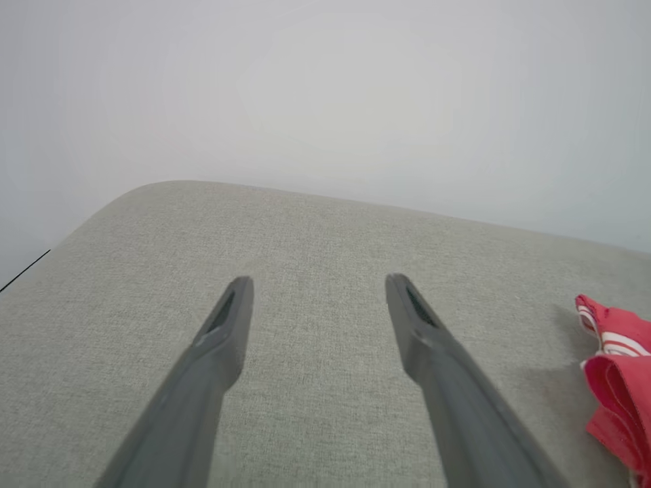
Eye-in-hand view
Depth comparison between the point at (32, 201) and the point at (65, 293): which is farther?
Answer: point at (32, 201)
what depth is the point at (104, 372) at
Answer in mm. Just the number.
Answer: 217
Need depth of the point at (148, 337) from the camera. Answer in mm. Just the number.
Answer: 240
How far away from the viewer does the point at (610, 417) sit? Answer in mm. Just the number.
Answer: 199
